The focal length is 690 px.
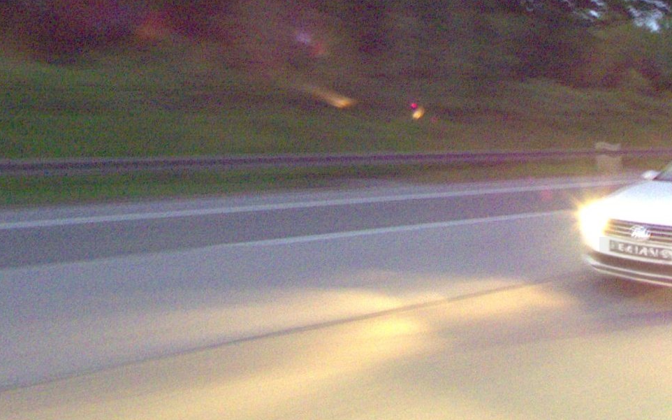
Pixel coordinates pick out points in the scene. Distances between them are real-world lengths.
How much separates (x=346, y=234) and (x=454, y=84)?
1861 cm

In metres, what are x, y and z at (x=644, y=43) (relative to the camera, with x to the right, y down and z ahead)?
(26.08, -13.39, 54.68)

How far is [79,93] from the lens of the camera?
20424 mm

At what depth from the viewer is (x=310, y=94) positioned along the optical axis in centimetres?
2345

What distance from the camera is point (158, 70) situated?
2211 cm

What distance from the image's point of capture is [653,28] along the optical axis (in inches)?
2227

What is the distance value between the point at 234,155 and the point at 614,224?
1201 centimetres

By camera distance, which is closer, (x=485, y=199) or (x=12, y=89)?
(x=485, y=199)

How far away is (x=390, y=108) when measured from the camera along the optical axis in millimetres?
25727

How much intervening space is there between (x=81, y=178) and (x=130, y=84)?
5.75m

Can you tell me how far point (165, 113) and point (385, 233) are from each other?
12.7 metres

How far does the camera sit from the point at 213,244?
9624 millimetres

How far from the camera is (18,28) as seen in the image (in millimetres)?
29432

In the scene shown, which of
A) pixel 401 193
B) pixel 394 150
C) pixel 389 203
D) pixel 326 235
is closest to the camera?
pixel 326 235

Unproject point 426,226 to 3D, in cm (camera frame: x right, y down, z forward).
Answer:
(141, 25, 1079)

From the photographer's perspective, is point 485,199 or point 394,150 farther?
point 394,150

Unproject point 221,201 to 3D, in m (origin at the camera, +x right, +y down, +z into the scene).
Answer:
(-2.35, -0.20, 15.30)

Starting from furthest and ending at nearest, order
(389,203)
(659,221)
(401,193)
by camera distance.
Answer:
(401,193), (389,203), (659,221)

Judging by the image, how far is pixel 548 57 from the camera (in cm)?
4454

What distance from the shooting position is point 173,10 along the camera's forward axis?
99.1ft

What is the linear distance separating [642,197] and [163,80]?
17.8 metres

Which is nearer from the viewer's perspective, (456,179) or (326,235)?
(326,235)

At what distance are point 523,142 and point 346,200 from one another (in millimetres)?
14208
